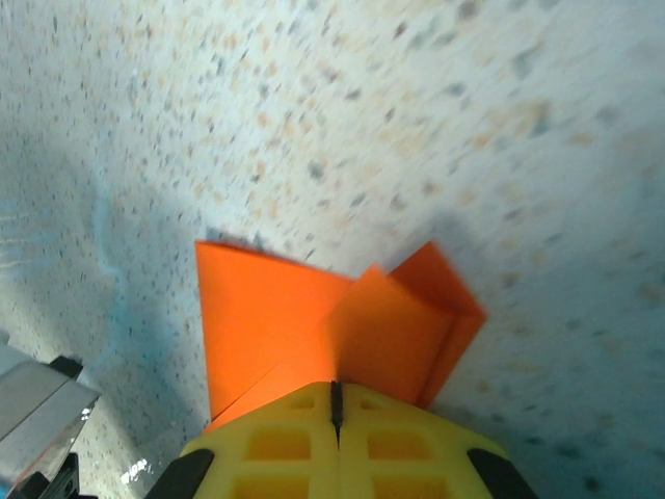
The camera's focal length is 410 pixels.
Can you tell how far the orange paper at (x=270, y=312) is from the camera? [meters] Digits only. 0.101
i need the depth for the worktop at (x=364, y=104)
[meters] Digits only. 0.077
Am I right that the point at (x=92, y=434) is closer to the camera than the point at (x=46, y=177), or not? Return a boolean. false
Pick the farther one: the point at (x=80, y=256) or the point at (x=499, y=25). point at (x=80, y=256)
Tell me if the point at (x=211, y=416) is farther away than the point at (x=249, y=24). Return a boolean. true
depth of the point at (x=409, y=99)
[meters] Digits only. 0.071
